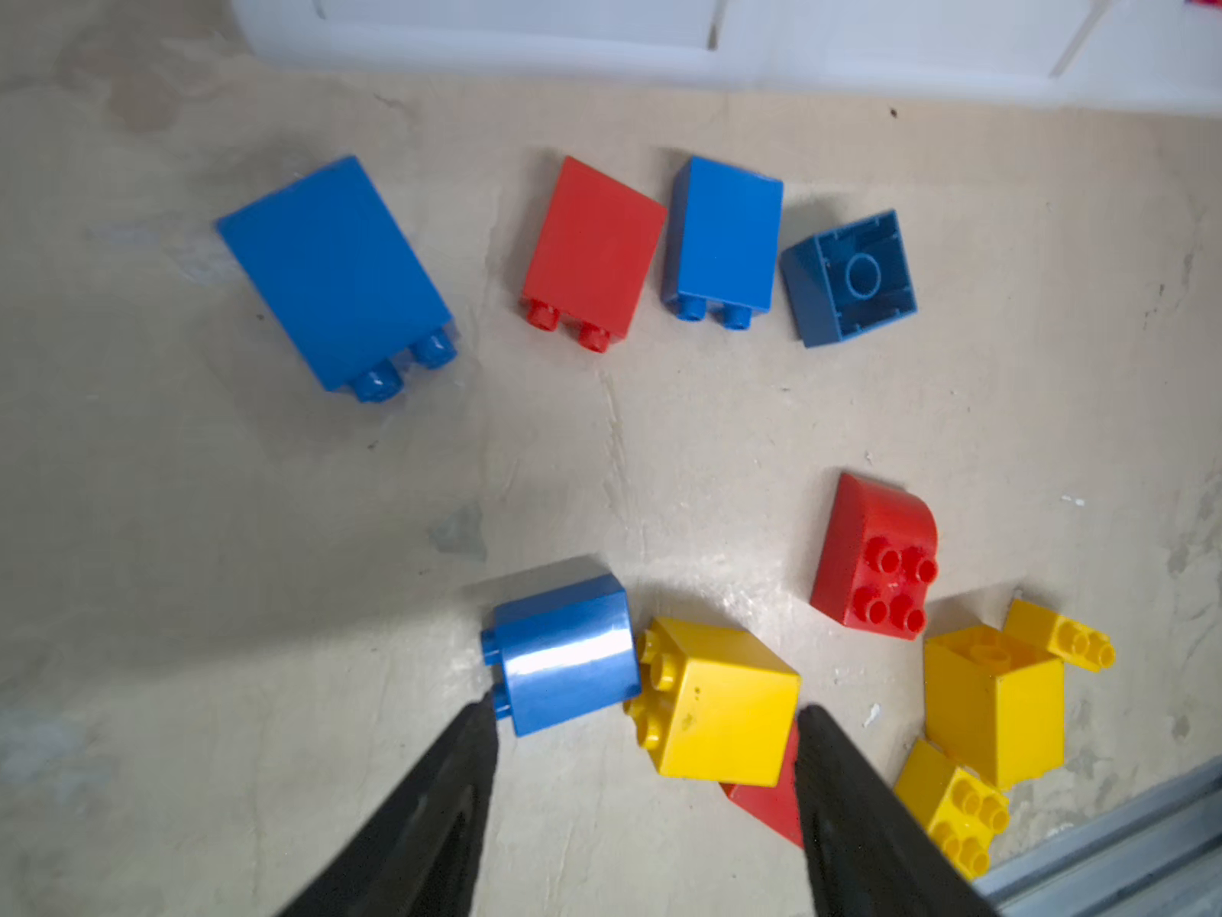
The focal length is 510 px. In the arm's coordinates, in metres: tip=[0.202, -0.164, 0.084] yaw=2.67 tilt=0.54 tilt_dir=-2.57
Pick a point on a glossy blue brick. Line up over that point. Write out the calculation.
Glossy blue brick: pixel (562, 655)
Where the gripper would land: (585, 630)
Error right in the picture ≈ -0.007 m
Error up in the picture ≈ -0.007 m
Picture right, in the arm's axes = (cos(yaw), sin(yaw)) = (cos(2.67), sin(2.67)) = (-0.891, 0.454)
Picture up, in the arm's axes = (-sin(yaw), cos(yaw)) = (-0.454, -0.891)
Move = error right × picture right + error up × picture up = -0.007 × (-0.891, 0.454) + (-0.007) × (-0.454, -0.891) = (0.009, 0.003) m
Target = tip + move = (0.202, -0.164) + (0.009, 0.003) = (0.211, -0.161) m
Length of the move = √(0.009² + 0.003²) = 0.009 m
Lined up before moving (within 0.02 m)? 0.009 < 0.02, so yes
